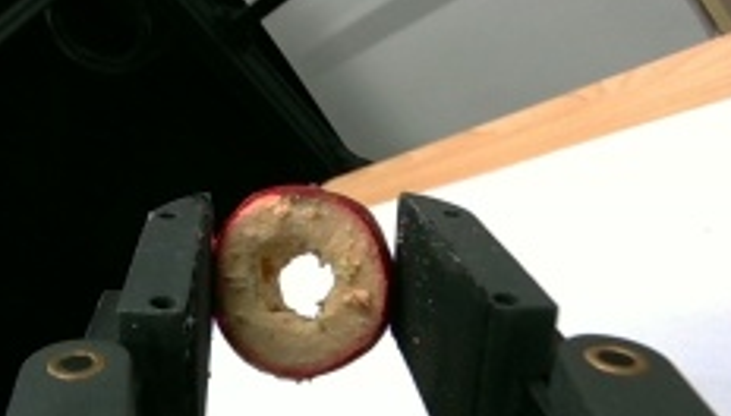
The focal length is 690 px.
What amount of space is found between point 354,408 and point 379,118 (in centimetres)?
155.9

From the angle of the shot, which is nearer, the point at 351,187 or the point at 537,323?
the point at 537,323

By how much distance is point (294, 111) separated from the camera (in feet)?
5.264

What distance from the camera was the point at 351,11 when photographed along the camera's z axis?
171.4 centimetres

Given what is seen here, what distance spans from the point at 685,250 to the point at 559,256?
0.057 metres

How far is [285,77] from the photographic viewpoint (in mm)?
1641

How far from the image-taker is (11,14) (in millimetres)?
1299

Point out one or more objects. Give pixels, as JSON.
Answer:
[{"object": "cored red fruit ring", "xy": [304, 285]}]

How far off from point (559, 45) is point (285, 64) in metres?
0.615

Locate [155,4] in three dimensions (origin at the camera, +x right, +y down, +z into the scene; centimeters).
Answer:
(-45.5, -44.3, 143.8)

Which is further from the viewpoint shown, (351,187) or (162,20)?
(162,20)

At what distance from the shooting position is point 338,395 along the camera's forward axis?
0.368 meters

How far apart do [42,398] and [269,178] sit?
5.450 feet

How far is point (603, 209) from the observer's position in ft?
1.127

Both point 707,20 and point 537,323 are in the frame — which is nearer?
point 537,323

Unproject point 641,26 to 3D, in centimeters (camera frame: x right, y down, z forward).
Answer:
(54.1, -36.3, 148.1)

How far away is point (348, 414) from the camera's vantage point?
0.351 meters

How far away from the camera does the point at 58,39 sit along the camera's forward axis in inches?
53.98
